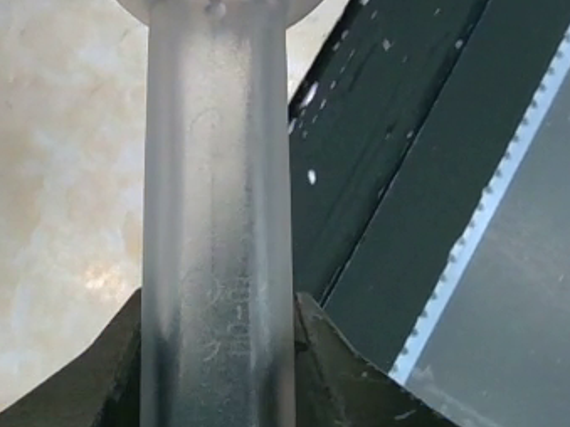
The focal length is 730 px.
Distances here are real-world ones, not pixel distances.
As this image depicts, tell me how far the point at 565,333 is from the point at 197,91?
37.0 cm

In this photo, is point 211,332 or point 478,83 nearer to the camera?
point 211,332

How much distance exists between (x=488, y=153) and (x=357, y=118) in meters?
0.082

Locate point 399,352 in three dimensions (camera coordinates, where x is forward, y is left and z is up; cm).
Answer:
(38.6, -5.9, -7.3)

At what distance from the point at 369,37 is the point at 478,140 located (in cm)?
8.4

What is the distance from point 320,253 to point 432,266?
67 millimetres

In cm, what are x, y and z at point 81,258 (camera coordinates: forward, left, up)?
(31.5, 9.0, -2.0)

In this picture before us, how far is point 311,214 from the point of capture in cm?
36.1

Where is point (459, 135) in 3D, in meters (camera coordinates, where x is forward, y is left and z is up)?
(0.393, -0.091, 0.041)

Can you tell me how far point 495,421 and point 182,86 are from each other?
1.150 ft

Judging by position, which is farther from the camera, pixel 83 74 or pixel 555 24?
pixel 555 24

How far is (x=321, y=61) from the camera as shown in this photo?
36.1 centimetres

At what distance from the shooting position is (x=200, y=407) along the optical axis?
0.112 m

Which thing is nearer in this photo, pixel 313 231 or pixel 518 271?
pixel 313 231

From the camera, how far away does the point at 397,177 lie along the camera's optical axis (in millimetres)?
377

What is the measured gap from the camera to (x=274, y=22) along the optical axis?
0.132m

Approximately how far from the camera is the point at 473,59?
15.50 inches

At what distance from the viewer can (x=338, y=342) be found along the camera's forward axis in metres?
0.118

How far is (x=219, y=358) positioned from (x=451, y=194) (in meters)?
0.297

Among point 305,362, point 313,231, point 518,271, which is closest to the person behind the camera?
point 305,362

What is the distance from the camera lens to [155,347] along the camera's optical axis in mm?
112

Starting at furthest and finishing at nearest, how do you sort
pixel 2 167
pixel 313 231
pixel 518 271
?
pixel 518 271 > pixel 313 231 > pixel 2 167

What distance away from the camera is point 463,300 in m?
0.403
